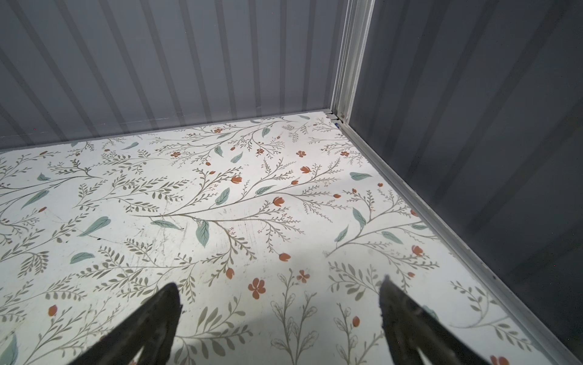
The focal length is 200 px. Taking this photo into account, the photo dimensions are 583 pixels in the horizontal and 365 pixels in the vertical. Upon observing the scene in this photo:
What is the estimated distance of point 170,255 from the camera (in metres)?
0.218

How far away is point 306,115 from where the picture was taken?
1.481 ft

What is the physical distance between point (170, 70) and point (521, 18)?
1.561 feet

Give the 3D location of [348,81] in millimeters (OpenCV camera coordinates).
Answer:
(153, -200, 458)

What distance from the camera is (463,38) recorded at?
0.239m

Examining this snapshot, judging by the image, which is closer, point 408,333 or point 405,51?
point 408,333

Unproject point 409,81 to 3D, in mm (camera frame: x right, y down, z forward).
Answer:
(202, -140, 319)

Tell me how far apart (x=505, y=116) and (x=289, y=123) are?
306mm

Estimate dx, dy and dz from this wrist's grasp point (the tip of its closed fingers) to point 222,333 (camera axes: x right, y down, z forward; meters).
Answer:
(-0.047, 0.071, 0.076)

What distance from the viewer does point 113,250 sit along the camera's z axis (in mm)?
223

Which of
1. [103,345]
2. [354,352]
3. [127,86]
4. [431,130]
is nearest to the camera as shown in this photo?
[103,345]

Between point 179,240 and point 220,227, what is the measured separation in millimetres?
46

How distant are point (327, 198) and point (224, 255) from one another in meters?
0.145

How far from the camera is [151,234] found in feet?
0.780

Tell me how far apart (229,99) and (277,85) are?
0.353 ft

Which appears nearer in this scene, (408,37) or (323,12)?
(408,37)

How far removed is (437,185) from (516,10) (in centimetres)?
18.8

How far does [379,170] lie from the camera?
31.9 cm

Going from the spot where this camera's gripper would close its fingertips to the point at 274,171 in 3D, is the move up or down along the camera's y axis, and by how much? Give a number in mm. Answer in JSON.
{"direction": "up", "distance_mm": 59}

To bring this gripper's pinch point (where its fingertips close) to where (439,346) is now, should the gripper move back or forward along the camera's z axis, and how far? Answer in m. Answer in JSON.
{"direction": "back", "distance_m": 0.034}

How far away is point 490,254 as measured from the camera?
24.1 centimetres

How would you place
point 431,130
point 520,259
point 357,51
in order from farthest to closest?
1. point 357,51
2. point 431,130
3. point 520,259

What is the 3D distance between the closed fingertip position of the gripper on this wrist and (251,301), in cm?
11.1

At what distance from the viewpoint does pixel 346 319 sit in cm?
17.7

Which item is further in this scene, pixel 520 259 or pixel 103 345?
pixel 520 259

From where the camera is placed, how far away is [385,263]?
21.3 centimetres

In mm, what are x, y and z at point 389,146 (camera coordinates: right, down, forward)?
(202, -54, 380)
